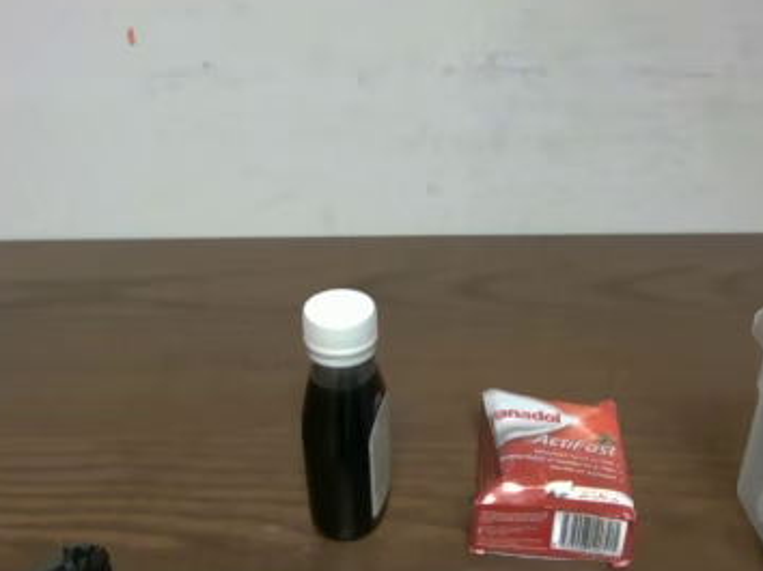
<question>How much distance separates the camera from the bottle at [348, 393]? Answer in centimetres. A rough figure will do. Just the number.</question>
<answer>28</answer>
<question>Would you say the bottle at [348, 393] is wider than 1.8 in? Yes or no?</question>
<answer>no</answer>
